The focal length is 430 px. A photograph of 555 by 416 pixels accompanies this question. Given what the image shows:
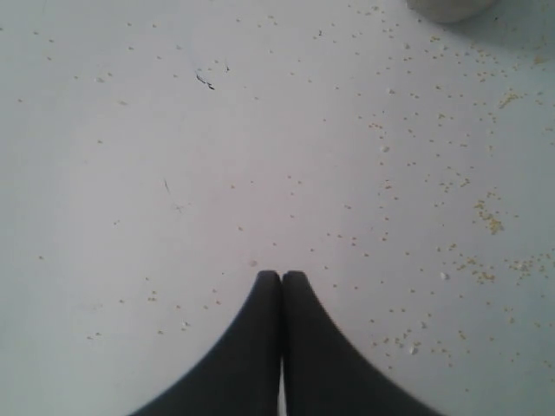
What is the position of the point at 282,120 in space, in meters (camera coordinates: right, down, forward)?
(0.004, -0.044, 0.274)

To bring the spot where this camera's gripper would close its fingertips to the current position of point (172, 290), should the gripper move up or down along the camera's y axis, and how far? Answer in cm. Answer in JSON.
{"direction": "down", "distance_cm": 2.8}

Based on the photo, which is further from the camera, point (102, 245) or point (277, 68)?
point (277, 68)

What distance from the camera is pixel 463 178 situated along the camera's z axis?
0.919 feet

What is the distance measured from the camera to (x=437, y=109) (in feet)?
0.936

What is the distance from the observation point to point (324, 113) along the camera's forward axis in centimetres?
27.8

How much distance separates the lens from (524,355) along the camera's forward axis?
26.6 cm

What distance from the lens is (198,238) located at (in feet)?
0.847

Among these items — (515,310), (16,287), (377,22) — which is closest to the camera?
(16,287)

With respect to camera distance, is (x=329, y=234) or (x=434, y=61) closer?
(x=329, y=234)

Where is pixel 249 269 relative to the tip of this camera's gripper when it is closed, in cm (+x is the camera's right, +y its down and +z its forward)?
(-1.8, 1.7, 13.9)

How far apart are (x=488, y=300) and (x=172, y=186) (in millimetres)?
209

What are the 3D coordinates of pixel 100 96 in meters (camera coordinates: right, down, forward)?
(-0.109, -0.057, 0.266)

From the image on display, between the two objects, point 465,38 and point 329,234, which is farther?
point 465,38

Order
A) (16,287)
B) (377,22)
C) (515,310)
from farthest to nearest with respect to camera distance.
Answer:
(377,22) → (515,310) → (16,287)

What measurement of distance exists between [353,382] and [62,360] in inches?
8.99

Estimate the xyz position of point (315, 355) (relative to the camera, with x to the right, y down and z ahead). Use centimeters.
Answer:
(0.7, 3.0, 7.6)

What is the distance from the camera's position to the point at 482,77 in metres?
0.292

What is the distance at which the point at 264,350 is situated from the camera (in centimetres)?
7.8

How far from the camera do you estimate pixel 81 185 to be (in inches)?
10.10

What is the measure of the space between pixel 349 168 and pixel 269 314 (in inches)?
7.62

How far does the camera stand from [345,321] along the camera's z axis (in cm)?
25.9

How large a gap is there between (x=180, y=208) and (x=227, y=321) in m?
0.073

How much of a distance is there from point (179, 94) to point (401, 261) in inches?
6.87

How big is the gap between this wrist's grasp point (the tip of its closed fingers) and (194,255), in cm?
14.6

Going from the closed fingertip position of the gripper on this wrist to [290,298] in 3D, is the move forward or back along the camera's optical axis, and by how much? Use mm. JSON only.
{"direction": "back", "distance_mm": 22}

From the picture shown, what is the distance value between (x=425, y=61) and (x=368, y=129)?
0.206 feet
